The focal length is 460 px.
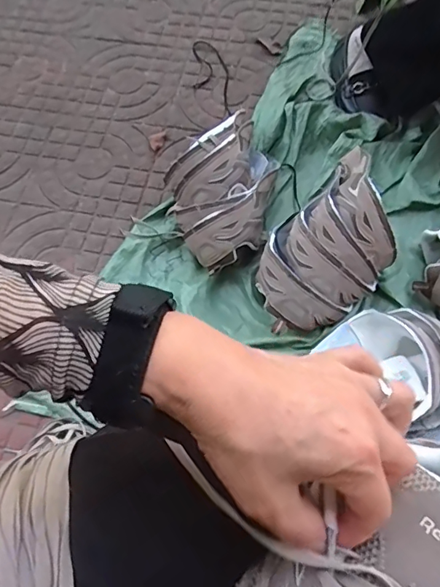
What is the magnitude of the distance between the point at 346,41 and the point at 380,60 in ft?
0.45

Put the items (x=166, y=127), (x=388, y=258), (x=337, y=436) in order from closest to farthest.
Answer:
1. (x=337, y=436)
2. (x=388, y=258)
3. (x=166, y=127)

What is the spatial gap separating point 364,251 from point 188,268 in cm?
32.2

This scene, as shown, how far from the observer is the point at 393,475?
9.28 inches

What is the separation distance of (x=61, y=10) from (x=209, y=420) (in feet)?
4.45

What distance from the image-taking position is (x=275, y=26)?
1.15m

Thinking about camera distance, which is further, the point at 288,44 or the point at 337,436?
the point at 288,44

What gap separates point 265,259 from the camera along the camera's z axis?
73.1 cm

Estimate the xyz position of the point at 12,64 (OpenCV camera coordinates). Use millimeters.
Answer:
(-507, -559, 1121)

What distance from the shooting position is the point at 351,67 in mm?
961

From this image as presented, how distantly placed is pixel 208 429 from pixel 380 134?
2.882 feet

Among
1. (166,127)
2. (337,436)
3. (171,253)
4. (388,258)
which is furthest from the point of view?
(166,127)

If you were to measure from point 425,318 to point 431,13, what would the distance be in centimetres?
49.5

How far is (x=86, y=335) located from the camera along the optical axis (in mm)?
188

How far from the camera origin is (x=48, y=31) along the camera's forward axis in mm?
1184

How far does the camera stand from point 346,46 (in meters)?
0.99

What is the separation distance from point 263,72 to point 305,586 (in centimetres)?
107.9

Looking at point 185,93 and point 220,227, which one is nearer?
point 220,227

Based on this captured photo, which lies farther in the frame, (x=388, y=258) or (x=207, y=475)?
(x=388, y=258)

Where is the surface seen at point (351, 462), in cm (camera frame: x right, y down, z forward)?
(5.7, 7.3, 19.9)

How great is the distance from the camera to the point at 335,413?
0.681 ft

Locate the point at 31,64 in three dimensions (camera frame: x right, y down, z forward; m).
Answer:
(-0.461, -0.558, 1.119)

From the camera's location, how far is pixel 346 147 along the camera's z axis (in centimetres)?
88.3
